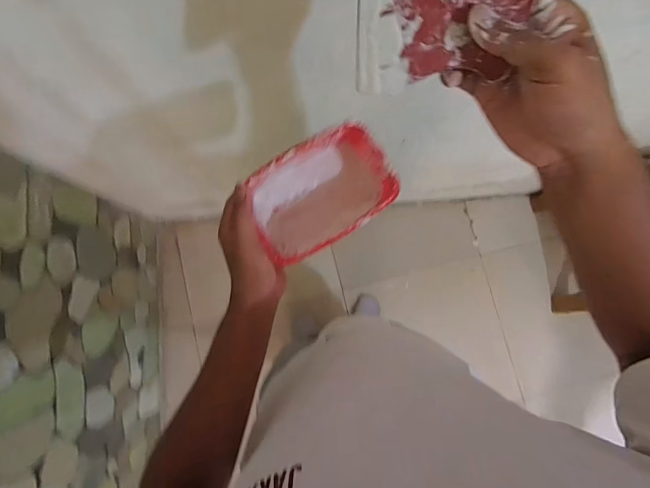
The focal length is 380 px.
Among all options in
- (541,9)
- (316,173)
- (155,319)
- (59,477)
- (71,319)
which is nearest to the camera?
(541,9)

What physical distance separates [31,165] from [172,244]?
0.69 m

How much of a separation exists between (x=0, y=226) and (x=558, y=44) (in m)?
0.94

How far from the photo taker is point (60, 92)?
0.59 m

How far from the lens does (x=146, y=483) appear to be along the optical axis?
361 millimetres

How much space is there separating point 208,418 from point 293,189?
0.27 m

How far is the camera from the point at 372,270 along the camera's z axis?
5.341ft

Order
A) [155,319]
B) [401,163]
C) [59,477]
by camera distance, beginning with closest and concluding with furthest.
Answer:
[59,477] < [155,319] < [401,163]

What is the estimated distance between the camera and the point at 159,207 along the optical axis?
120.9cm

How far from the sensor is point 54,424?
830 mm

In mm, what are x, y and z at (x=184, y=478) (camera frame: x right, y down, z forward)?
(-134, 224, 360)

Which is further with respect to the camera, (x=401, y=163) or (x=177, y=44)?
(x=401, y=163)

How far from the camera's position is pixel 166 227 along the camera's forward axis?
4.956ft

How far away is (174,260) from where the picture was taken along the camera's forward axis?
1.51m

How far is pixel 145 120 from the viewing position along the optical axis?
725mm

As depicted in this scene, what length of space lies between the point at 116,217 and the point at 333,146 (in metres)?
1.03

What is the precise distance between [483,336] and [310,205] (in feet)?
4.65

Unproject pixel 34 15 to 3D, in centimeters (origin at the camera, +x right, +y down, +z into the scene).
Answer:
(-34.2, -27.0, 44.3)

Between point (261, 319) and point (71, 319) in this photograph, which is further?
point (71, 319)

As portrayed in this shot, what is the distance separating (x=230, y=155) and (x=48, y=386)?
0.65m

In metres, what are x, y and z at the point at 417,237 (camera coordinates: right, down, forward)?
(0.409, -0.029, 1.652)

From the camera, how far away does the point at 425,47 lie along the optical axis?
25.6 cm
